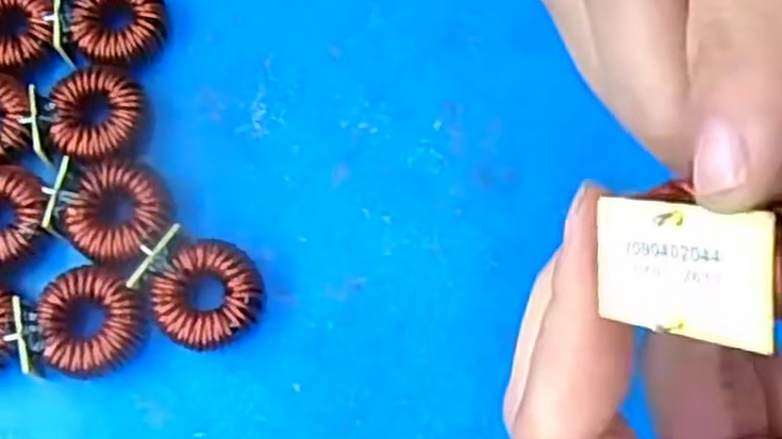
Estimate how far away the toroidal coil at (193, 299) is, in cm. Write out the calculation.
Endpoints: (158, 327), (251, 258)
Real span: about 3.8 cm
Span in the image = sqrt((251 - 158)^2 + (327 - 258)^2) = 116 px
Focal length: about 790 px
Distance = focal length * real span / span in the image = 790 * 3.8 / 116 = 25.9 cm
